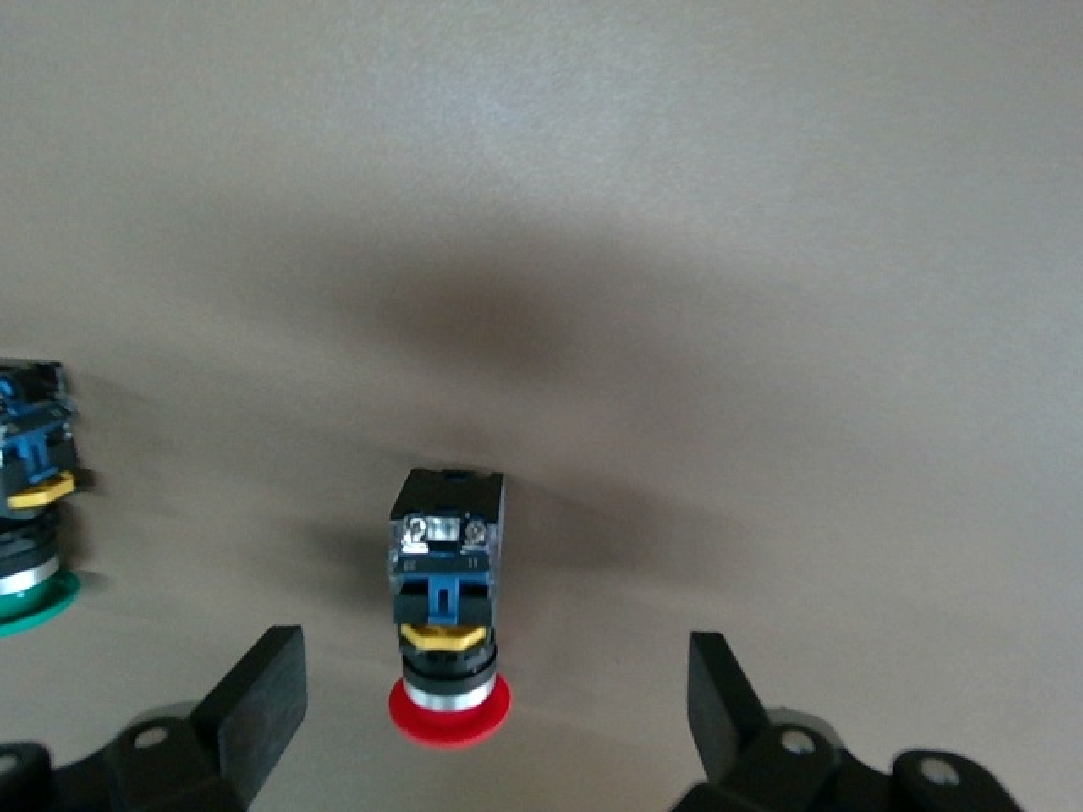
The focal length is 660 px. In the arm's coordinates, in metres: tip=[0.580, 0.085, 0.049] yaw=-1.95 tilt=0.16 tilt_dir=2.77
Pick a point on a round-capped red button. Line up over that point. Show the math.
Round-capped red button: pixel (447, 623)
Where the gripper would land: (509, 566)
Gap right in the image ~ -0.017 m
Gap up in the image ~ -0.004 m
Image right, in the arm's axes = (cos(yaw), sin(yaw)) = (cos(-1.95), sin(-1.95)) = (-0.370, -0.929)
Image up, in the arm's axes = (-sin(yaw), cos(yaw)) = (0.929, -0.370)
Move = gap right * image right + gap up * image up = -0.017 * (-0.370, -0.929) + (-0.004) * (0.929, -0.370) = (0.003, 0.017) m
Goal = tip + move = (0.580, 0.085) + (0.003, 0.017) = (0.583, 0.102) m
Length of the move = sqrt(0.003**2 + 0.017**2) = 0.017 m
Lined up already (within 0.02 m)? 0.017 < 0.02, so yes
